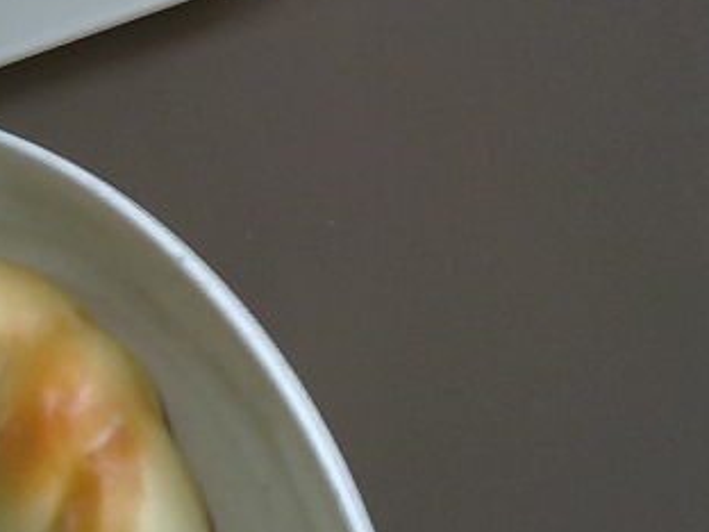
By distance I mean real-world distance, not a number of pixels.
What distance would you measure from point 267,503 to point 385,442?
15.6cm

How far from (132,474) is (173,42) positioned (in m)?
0.19

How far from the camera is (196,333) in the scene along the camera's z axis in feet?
0.53

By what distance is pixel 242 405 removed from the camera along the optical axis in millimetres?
160

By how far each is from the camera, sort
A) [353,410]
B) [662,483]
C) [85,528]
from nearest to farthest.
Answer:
[85,528] → [662,483] → [353,410]

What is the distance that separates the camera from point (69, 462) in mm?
165

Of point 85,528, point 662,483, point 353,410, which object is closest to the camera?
point 85,528

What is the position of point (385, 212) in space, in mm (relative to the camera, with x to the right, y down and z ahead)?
(9, -16, 313)

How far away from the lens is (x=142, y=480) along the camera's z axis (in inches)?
6.49

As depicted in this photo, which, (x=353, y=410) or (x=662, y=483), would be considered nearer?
(x=662, y=483)

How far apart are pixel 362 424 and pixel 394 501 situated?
0.02 m

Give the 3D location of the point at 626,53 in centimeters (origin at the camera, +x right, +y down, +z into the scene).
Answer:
(7.6, -5.9, 29.2)

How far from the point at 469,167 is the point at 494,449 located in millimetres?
81

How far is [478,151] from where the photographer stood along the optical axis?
30.5 centimetres

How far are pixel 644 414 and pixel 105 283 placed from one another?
7.02 inches

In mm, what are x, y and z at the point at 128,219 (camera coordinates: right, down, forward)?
(-35, -7, 160)

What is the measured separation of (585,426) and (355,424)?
0.07 metres

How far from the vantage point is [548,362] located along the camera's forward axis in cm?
30.3

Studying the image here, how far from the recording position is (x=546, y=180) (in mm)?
300

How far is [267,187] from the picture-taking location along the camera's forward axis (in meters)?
0.32

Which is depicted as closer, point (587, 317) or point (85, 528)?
point (85, 528)

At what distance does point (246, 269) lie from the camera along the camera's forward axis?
1.068ft

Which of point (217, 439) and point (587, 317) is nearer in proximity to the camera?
point (217, 439)
